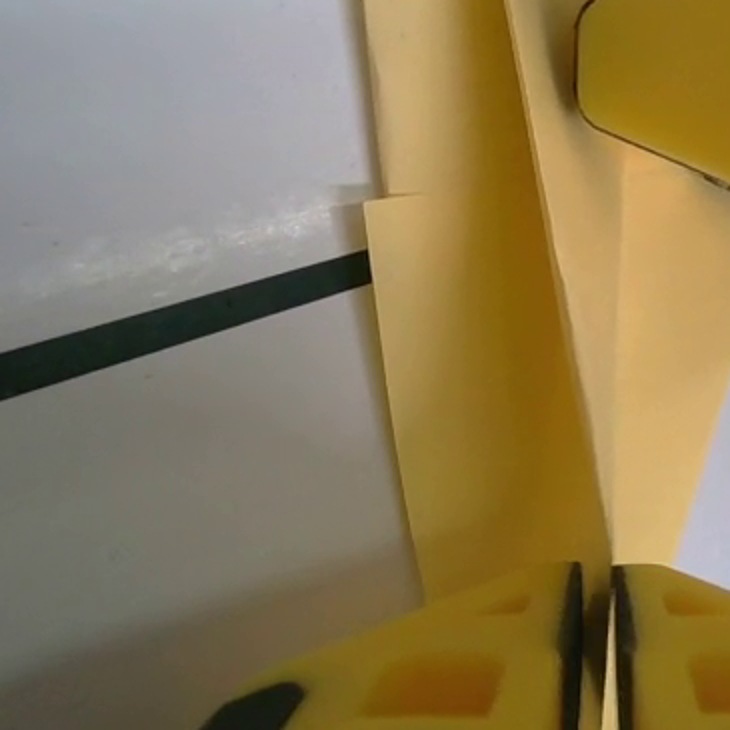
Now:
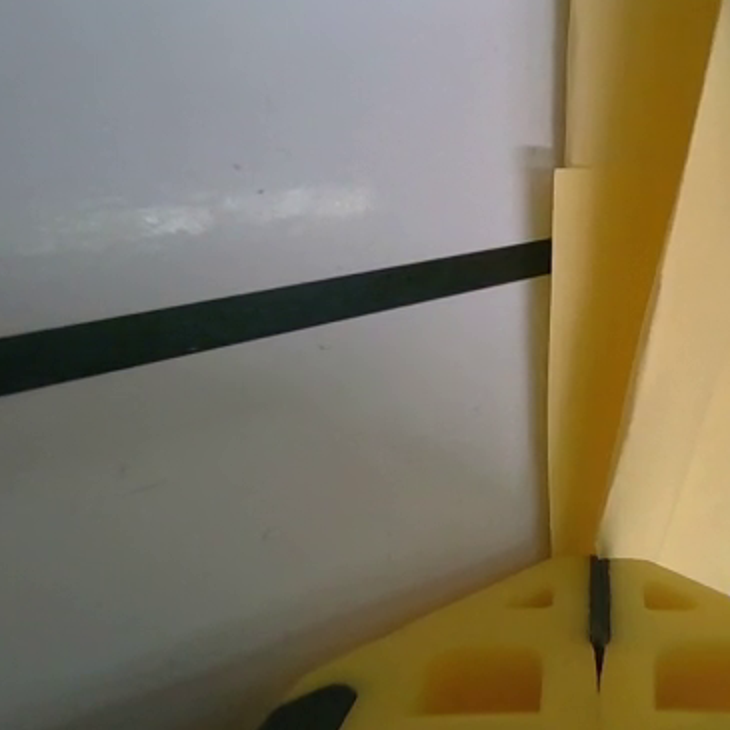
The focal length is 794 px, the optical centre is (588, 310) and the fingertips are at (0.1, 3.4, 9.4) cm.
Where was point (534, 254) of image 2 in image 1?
[354, 267]
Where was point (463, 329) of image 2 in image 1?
[302, 339]
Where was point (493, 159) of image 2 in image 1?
[303, 194]
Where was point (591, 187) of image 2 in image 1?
[418, 211]
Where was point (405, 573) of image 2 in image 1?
[271, 573]
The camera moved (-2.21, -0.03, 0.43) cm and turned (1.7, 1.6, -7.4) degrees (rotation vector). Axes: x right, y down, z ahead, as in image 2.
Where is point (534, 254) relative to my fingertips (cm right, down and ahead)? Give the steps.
In image 1: (354, 267)
Lens distortion: small
Corrected for the turn = (354, 267) rotated by (-1.7, -1.6, 7.4) degrees = (336, 259)
Parallax in x = 336 - 534 = -198 px
Pixels from centre = 336 - 588 = -252 px
Depth = (focal length · move right - pixels from centre · move ahead) / parallax = (794 · (-2.21) - (-252) · 0.43) / (-198) = (-1754.74 - (-108.36)) / (-198) = -1646.38 / (-198) = 8.3 cm
Right of the camera = (x - centre x) · depth / focal length = (534 - 588) · 8.3 / 794 = -0.6 cm
Down from the camera = (y - centre y) · depth / focal length = (254 - 310) · 8.3 / 794 = -0.6 cm
From the fingertips = (right, down, depth) - fingertips = (-0.6, -0.6, 8.3) - (0.1, 3.4, 9.4) = (-0.7, -4.0, -1.1) cm
Would the fingertips close on that exact spot? no
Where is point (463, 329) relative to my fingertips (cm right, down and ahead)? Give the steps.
In image 1: (302, 339)
Lens distortion: small
Corrected for the turn = (302, 339) rotated by (-1.7, -1.6, 7.4) degrees = (274, 324)
Parallax in x = 274 - 463 = -189 px
Pixels from centre = 274 - 588 = -314 px
Depth = (focal length · move right - pixels from centre · move ahead) / parallax = (794 · (-2.21) - (-314) · 0.43) / (-189) = (-1754.74 - (-135.02)) / (-189) = -1619.72 / (-189) = 8.6 cm
Right of the camera = (x - centre x) · depth / focal length = (463 - 588) · 8.6 / 794 = -1.4 cm
Down from the camera = (y - centre y) · depth / focal length = (329 - 310) · 8.6 / 794 = 0.2 cm
From the fingertips = (right, down, depth) - fingertips = (-1.4, 0.2, 8.6) - (0.1, 3.4, 9.4) = (-1.5, -3.2, -0.8) cm
Would the fingertips close on that exact spot? no
